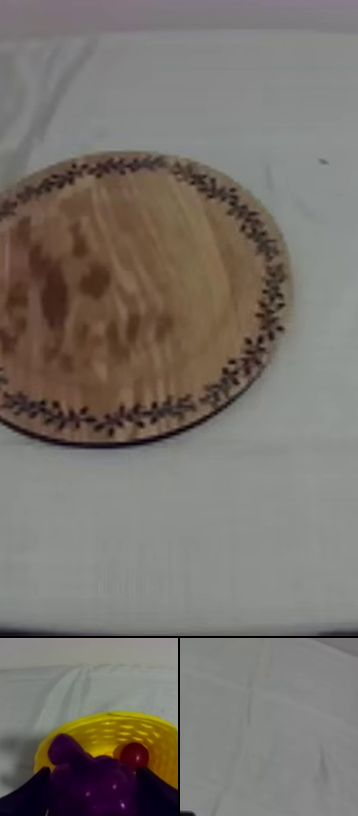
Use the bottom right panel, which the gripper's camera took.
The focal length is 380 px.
The distance between the lens and the spot at pixel (198,796) is 0.314m.
The distance between the lens and the spot at pixel (255,677) is 0.474m.
The distance between the lens and the spot at pixel (241,672) is 0.470m.
The distance between the lens and the spot at pixel (205,711) is 0.393m.
The distance between the lens and the spot at pixel (271,769) is 0.368m.
